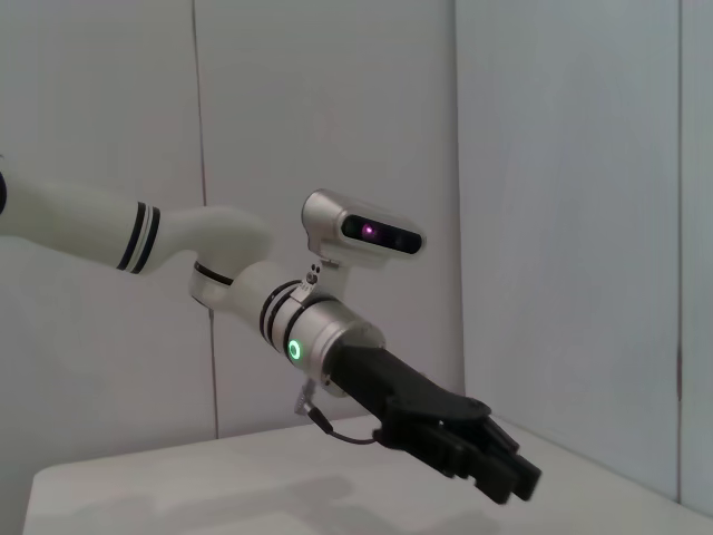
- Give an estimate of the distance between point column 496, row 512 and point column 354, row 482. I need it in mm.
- 165 millimetres
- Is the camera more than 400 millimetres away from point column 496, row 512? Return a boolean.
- true
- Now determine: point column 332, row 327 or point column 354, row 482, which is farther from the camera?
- point column 354, row 482
